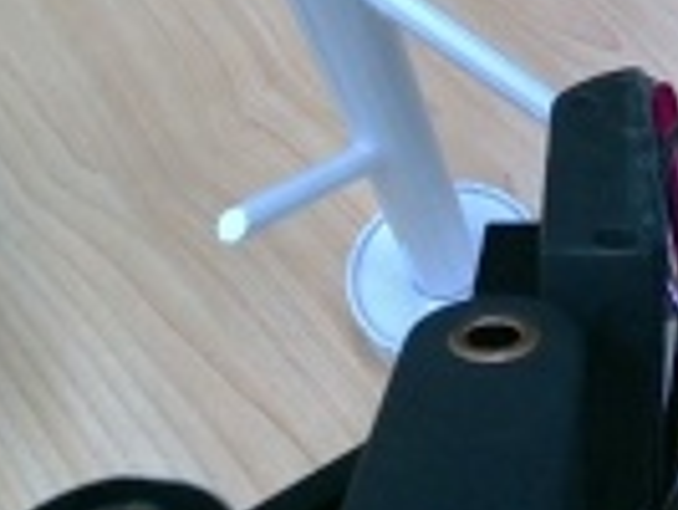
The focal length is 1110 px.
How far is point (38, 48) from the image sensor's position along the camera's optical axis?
1.427 feet

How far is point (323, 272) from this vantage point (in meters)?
0.35

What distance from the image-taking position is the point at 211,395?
0.34 meters

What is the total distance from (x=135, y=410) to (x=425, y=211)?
115 millimetres

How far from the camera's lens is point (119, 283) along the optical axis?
0.37 meters

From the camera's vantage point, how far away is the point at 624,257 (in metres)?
0.08

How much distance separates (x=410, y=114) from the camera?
251mm

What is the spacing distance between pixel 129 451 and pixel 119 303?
49mm

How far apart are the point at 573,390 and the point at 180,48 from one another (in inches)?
14.23

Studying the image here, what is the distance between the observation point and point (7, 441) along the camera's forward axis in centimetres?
35.5

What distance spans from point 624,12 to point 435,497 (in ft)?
1.09

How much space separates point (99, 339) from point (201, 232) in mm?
43

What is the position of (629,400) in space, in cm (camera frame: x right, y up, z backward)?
(2.2, -1.1, -8.2)

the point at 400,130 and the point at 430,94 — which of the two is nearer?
the point at 400,130

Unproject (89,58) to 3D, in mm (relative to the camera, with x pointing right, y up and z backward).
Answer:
(-87, 72, -425)

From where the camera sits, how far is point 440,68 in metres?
0.38

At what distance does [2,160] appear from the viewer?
1.351 ft

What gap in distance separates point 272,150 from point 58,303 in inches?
3.13

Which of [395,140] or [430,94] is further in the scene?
[430,94]

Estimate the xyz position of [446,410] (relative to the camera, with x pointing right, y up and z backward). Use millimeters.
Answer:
(7, -9, -69)
